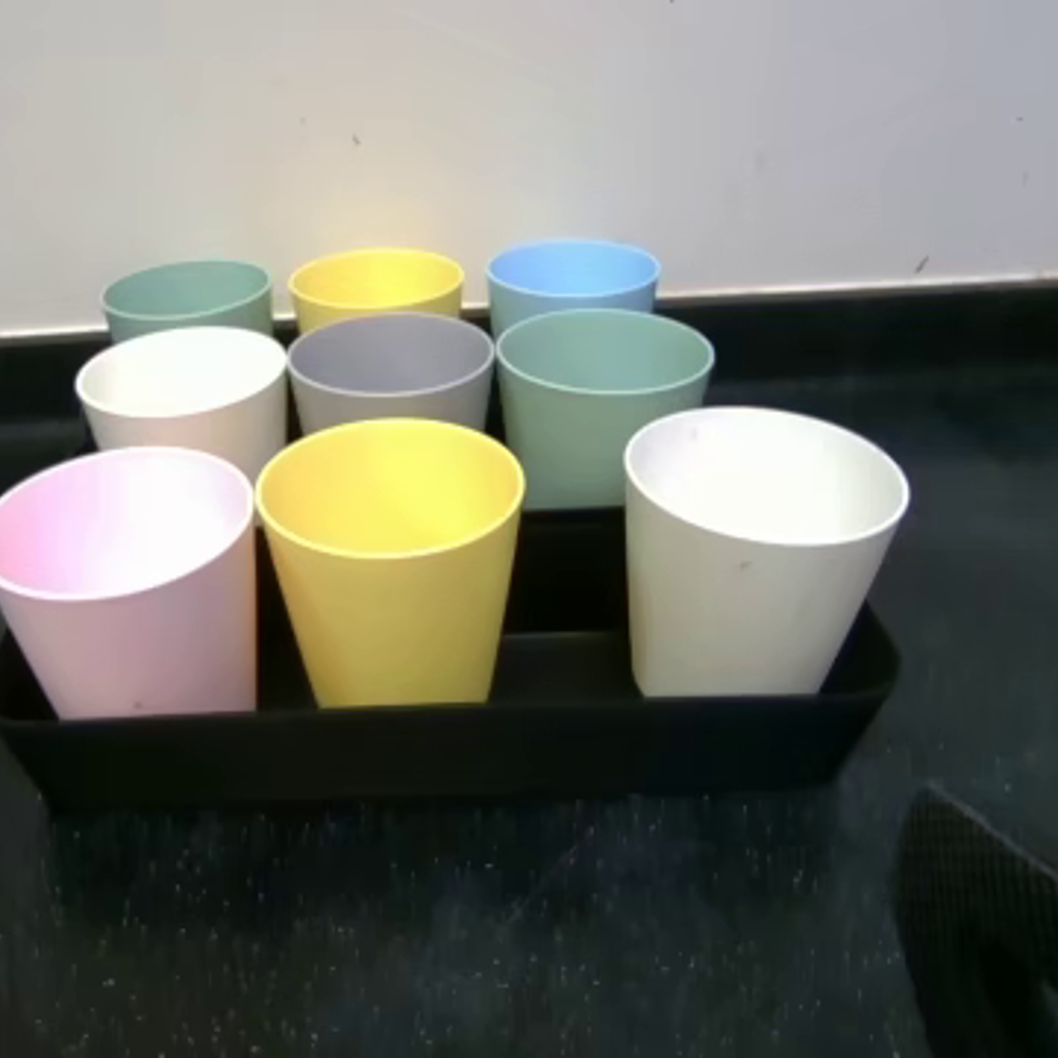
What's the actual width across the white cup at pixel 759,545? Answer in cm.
About 6.7 cm

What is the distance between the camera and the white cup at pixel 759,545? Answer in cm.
About 24.2 cm

